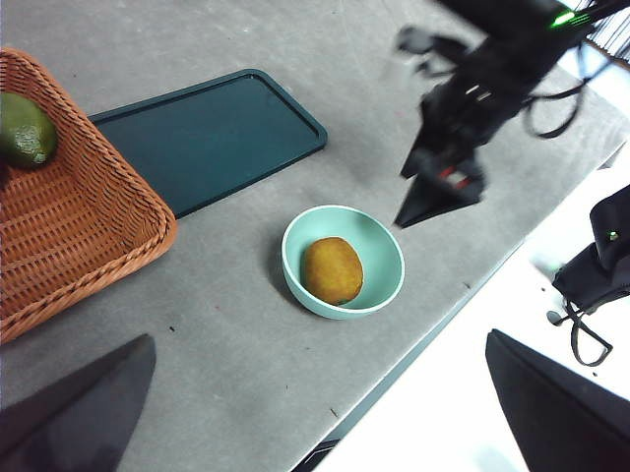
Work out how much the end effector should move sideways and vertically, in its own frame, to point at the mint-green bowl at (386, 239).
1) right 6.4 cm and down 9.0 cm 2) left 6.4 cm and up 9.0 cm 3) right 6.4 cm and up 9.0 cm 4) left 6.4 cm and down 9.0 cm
1
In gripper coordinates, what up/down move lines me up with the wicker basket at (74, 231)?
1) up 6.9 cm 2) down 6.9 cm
2
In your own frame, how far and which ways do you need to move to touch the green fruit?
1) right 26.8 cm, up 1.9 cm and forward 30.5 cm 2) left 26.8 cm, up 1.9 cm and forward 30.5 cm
2
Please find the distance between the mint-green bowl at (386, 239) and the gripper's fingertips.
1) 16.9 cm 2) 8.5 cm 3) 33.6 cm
3
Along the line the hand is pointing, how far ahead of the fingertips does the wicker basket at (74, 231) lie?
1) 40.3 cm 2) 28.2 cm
2
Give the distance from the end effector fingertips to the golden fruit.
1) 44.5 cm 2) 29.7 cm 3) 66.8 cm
2
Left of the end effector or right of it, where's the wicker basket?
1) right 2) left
2
